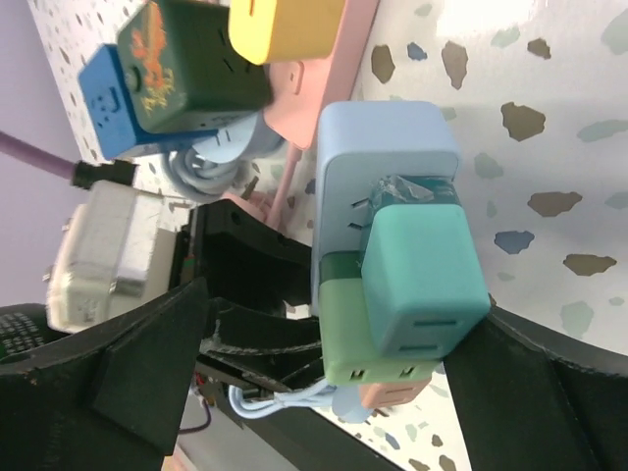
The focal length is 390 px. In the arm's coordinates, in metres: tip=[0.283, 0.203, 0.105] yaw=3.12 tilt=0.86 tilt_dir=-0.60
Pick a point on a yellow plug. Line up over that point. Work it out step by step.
Yellow plug: at (269, 29)
Spot straight below the gripper: (441, 219)
Offset right in the image: about -0.050 m
Offset up in the image: about 0.091 m
Image right, in the arm's axes = (cos(yaw), sin(yaw)) = (cos(3.12), sin(3.12)) = (-1.000, 0.022)
Image up, in the arm's axes = (-sin(yaw), cos(yaw)) = (-0.022, -1.000)
Move = offset right * image right + offset up * image up = -0.050 * (-1.000, 0.022) + 0.091 * (-0.022, -1.000) = (0.048, -0.092) m
Goal = tip + move = (0.283, 0.203) + (0.048, -0.092) = (0.331, 0.111) m
Distance to move = sqrt(0.048^2 + (-0.092)^2) = 0.104 m
Already lined up (within 0.02 m)? 0.104 >= 0.02, so no
